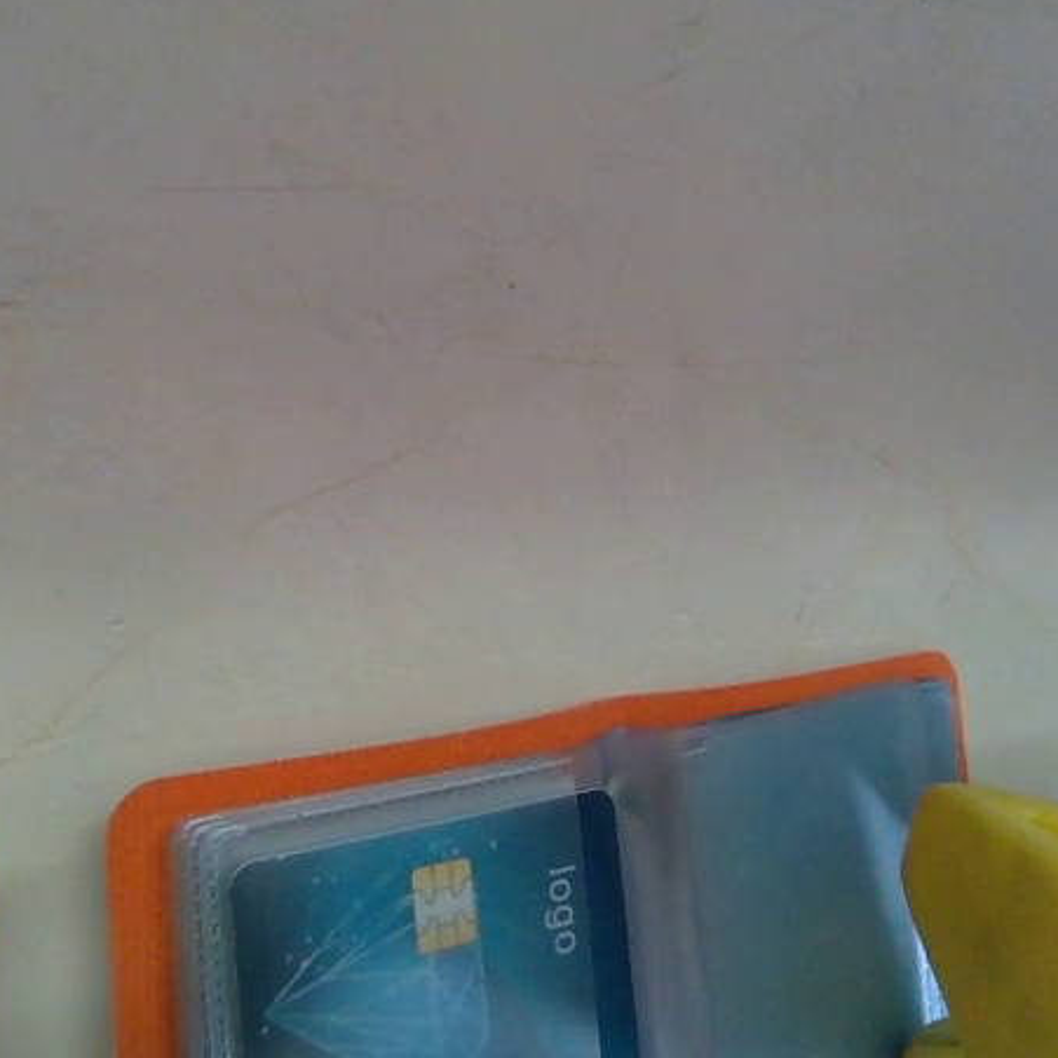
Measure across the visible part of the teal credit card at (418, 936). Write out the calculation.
True size ≈ 5.5 cm
Opposite edges: (236, 948), (624, 923)
Apparent size = √((624 - 236)² + (948 - 923)²) = 389 px
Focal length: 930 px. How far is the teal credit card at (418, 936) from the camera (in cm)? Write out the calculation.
Distance from the camera = focal length × true size / apparent size = 930 × 5.5 / 389 = 13.1 cm
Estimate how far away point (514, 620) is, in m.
0.143
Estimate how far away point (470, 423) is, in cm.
14.4
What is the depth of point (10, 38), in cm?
12.6
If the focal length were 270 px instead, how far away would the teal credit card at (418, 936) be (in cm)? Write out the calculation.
Distance from the camera = focal length × true size / apparent size = 270 × 5.5 / 389 = 3.8 cm
